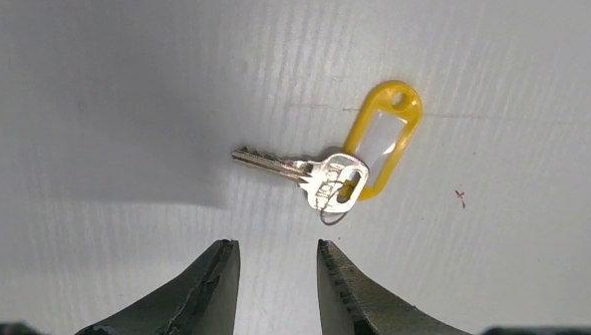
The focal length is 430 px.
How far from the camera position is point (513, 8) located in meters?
0.163

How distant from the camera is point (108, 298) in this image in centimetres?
17.3

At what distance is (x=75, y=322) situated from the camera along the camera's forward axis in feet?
0.570

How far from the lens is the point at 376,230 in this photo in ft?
0.631

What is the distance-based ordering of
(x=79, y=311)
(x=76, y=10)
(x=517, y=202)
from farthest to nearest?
(x=517, y=202)
(x=79, y=311)
(x=76, y=10)

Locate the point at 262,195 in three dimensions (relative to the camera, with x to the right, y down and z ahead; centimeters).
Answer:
(-1.3, 1.1, 17.0)

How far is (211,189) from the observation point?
16.4 cm

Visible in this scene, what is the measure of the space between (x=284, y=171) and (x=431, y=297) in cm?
11.1

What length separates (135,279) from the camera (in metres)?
0.172

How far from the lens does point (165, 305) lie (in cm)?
8.4

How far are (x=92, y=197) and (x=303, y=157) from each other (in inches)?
3.12

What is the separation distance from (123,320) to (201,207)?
0.092 metres

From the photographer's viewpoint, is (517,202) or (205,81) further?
(517,202)

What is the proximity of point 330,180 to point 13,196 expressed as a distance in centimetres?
11.5

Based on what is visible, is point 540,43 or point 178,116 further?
point 540,43

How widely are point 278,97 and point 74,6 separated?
69 millimetres

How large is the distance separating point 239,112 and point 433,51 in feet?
0.243

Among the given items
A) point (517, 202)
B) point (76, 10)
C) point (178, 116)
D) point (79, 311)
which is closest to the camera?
point (76, 10)

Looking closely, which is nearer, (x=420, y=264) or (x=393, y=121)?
(x=393, y=121)

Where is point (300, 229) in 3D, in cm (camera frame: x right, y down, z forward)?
(0.2, 2.6, 18.2)

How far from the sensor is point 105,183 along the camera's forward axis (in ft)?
0.500

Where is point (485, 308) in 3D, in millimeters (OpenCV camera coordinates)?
(104, 77, 234)

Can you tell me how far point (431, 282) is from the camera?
0.704 ft
